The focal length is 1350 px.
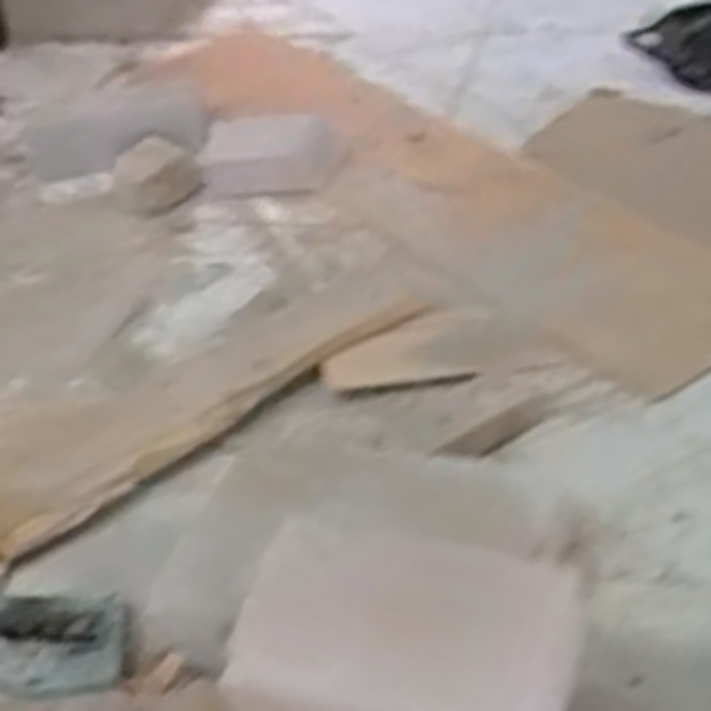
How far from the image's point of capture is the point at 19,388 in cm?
129.0

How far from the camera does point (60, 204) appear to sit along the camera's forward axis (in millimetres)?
1587

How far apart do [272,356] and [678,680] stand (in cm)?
50.4

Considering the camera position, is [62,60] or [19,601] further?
[62,60]

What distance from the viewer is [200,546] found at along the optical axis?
1.03 m

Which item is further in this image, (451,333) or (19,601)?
(451,333)

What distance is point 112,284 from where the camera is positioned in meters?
1.47

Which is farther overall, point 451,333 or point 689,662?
point 451,333

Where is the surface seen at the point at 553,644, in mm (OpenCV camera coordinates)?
(111, 162, 751)

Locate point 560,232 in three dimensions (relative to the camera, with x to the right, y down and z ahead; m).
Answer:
(0.223, -0.134, 1.459)

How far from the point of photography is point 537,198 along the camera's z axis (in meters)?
1.50

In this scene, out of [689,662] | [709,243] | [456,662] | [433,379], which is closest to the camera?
[456,662]

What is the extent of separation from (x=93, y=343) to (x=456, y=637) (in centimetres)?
71.7

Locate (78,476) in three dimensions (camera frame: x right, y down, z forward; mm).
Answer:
(-231, 101, 1152)

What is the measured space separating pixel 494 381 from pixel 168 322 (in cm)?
36.7

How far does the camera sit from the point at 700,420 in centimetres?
114.4

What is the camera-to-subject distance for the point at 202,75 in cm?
187.8

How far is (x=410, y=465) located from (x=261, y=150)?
628 millimetres

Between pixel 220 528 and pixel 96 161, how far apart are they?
72.5cm

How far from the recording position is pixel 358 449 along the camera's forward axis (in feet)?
3.52

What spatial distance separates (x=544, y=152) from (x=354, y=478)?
2.180 ft

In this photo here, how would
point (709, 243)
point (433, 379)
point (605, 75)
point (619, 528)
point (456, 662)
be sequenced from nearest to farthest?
point (456, 662) < point (619, 528) < point (433, 379) < point (709, 243) < point (605, 75)

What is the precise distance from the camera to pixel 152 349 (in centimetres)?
134.4
